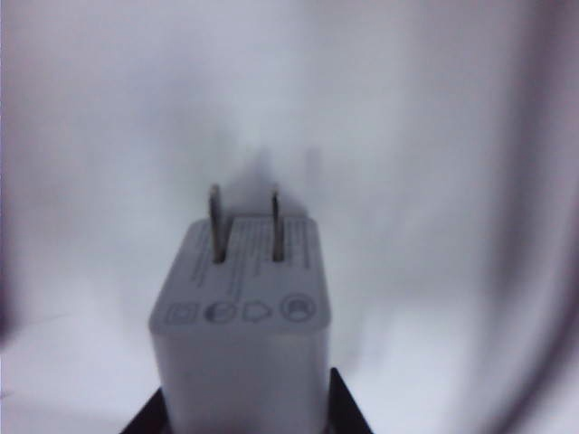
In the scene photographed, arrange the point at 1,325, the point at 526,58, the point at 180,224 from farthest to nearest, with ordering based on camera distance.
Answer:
the point at 1,325, the point at 180,224, the point at 526,58

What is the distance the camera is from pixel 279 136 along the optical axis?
0.10m

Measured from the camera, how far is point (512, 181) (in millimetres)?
100

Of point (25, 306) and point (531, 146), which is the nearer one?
point (531, 146)

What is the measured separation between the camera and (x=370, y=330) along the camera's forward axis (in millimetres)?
125

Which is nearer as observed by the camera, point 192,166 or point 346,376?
point 192,166

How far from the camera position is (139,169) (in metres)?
0.10

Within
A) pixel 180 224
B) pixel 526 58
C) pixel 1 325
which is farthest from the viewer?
pixel 1 325

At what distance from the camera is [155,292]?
12.5 cm

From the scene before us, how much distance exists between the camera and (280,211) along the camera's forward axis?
108mm

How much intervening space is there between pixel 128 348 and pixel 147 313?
1.9 centimetres

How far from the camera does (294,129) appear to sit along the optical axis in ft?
0.32

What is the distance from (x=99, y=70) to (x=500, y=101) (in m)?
0.09

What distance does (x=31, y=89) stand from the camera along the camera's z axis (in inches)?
3.80

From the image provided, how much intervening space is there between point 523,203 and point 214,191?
0.08 metres

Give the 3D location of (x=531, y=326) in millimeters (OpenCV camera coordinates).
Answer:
(68, 32, 119)

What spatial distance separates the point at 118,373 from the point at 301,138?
0.11 metres

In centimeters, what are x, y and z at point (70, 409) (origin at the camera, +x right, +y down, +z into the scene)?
(-8.6, 7.4, 15.8)

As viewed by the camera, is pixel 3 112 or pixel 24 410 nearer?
pixel 3 112

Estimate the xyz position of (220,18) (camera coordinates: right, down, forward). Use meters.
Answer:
(-0.016, -0.042, 0.088)

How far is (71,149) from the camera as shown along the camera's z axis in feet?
0.34

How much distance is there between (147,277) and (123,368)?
4.4 cm

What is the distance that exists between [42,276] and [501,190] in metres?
0.13
